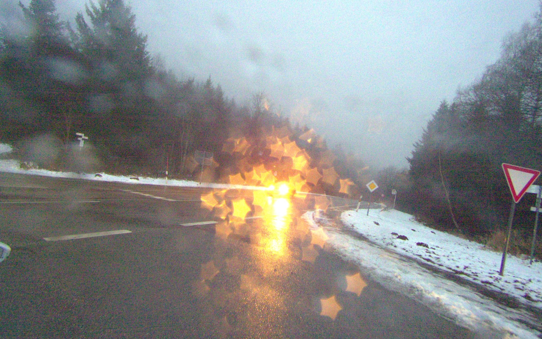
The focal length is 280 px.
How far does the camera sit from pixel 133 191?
13.2 m

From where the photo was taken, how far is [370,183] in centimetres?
1785

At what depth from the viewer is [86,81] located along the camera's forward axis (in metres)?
30.0

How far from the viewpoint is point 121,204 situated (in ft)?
30.2

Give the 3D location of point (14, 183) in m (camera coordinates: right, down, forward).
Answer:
(-10.07, 0.25, 10.87)

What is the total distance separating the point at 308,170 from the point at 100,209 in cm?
6389

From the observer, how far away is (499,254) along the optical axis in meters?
11.4

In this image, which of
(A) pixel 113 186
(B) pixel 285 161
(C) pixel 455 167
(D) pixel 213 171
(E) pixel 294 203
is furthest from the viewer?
(B) pixel 285 161

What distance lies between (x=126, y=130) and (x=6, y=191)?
26.1 metres

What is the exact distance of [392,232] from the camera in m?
12.4

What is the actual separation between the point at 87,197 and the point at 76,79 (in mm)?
26463

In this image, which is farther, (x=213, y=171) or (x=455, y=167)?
(x=213, y=171)

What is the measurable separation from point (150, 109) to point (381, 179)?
29713 millimetres

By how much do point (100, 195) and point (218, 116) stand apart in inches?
1144

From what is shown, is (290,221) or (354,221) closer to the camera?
(290,221)

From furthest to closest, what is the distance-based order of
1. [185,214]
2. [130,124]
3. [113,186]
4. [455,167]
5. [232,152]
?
[232,152] → [130,124] → [455,167] → [113,186] → [185,214]

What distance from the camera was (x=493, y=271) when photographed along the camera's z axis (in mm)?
6300

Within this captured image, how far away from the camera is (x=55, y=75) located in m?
31.8

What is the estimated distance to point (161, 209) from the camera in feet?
30.8

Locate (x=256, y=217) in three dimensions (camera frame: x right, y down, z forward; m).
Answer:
(-0.59, 1.49, 10.68)

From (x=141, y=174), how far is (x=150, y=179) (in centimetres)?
125

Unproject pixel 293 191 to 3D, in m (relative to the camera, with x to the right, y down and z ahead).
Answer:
(2.11, 1.36, 27.64)
